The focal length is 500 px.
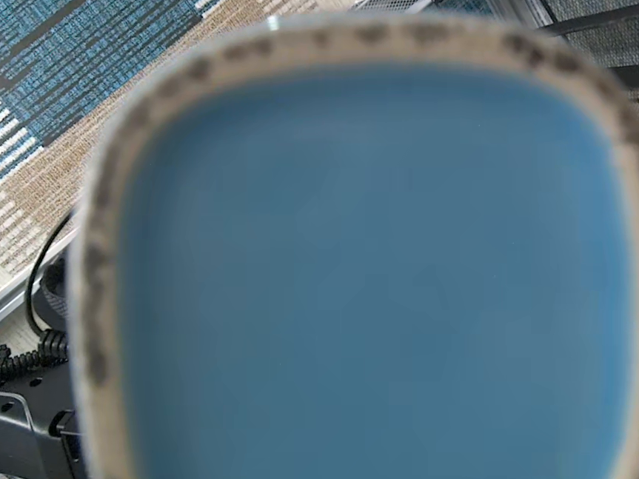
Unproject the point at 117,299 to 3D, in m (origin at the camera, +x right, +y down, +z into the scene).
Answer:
(-0.019, 0.005, 0.050)

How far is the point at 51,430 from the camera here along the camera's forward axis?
298 millimetres

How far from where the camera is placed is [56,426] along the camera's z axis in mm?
299

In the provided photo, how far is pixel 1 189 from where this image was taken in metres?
0.661

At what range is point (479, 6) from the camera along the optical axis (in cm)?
71.5

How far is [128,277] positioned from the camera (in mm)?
51

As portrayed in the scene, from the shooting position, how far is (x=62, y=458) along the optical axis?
299 mm

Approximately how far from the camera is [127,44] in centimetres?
65.4

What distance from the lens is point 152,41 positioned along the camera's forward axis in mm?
658

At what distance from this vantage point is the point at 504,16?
0.715 m
